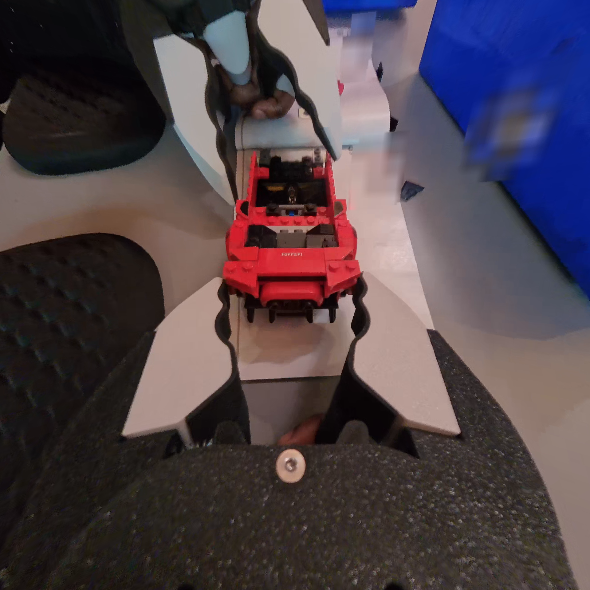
Given the spot at (66, 106) and the spot at (584, 418), the farther one from the lens is the spot at (66, 106).
The distance between the camera and the spot at (39, 431) comes out to 0.120 m.
From the viewpoint of this photo, the spot at (190, 220) is 0.189 m away.
The spot at (67, 127) and the spot at (2, 58) differ in depth, and the closer of them is the spot at (67, 127).
The range from the camera to the spot at (261, 146) is 0.210 m.
